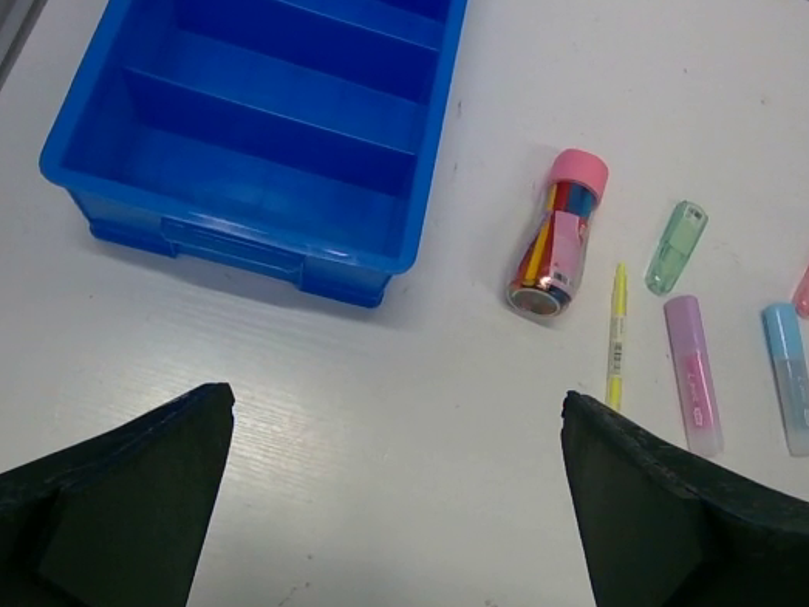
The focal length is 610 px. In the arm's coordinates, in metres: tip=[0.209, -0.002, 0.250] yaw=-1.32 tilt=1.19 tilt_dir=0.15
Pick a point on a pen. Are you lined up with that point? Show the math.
Pen: pixel (619, 312)
Spot straight below the gripper: (311, 472)
Gap right in the picture ≈ 0.218 m
Gap up in the picture ≈ 0.121 m
Picture right, in the arm's axes = (cos(yaw), sin(yaw)) = (cos(-1.32), sin(-1.32)) = (0.248, -0.969)
Picture up, in the arm's axes = (-sin(yaw), cos(yaw)) = (0.969, 0.248)
Move = gap right × picture right + gap up × picture up = 0.218 × (0.248, -0.969) + 0.121 × (0.969, 0.248) = (0.171, -0.181) m
New position = tip + move = (0.209, -0.002) + (0.171, -0.181) = (0.380, -0.183) m
Distance to move = √(0.171² + (-0.181)²) = 0.249 m
Lined up (within 0.02 m)? 0.249 ≥ 0.02, so no
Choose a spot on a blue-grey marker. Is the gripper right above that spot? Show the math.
Blue-grey marker: pixel (783, 332)
Spot straight below the gripper: (311, 472)
Gap right in the picture ≈ 0.354 m
Gap up in the picture ≈ 0.113 m
Picture right, in the arm's axes = (cos(yaw), sin(yaw)) = (cos(-1.32), sin(-1.32)) = (0.248, -0.969)
Picture up, in the arm's axes = (-sin(yaw), cos(yaw)) = (0.969, 0.248)
Move = gap right × picture right + gap up × picture up = 0.354 × (0.248, -0.969) + 0.113 × (0.969, 0.248) = (0.197, -0.315) m
New position = tip + move = (0.209, -0.002) + (0.197, -0.315) = (0.406, -0.317) m
Distance to move = √(0.197² + (-0.315)²) = 0.372 m
Lined up (within 0.02 m)? 0.372 ≥ 0.02, so no
